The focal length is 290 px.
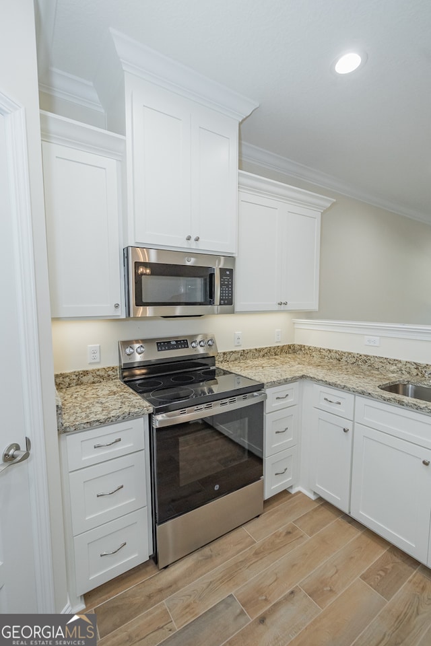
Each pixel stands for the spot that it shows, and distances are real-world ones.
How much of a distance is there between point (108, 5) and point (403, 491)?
2773mm

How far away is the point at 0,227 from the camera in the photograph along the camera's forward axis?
100 cm

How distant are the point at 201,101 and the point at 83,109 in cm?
74

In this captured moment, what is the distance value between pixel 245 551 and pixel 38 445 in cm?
136

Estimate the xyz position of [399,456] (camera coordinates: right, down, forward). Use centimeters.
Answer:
(103, 75, 161)

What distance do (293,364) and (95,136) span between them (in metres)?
2.07

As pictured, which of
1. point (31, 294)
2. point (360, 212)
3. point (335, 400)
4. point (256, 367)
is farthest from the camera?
point (360, 212)

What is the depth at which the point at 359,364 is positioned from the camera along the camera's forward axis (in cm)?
236

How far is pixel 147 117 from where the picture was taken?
156cm

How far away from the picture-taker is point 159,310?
1700mm

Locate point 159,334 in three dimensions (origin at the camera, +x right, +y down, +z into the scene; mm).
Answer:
(-405, 81, 2084)

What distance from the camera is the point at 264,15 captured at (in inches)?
49.1

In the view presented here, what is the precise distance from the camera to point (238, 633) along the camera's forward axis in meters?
1.28

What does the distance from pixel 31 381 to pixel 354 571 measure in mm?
1920

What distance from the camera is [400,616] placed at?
134cm

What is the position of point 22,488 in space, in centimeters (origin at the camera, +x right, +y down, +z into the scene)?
(-75, 64, 111)

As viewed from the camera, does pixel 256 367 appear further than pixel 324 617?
Yes

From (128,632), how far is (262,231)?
2401 mm

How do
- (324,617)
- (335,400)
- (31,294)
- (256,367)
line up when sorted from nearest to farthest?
(31,294)
(324,617)
(335,400)
(256,367)

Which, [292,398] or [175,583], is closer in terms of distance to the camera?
[175,583]

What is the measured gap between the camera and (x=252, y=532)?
183cm

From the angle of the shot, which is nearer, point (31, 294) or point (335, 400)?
point (31, 294)

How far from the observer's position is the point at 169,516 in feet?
5.04
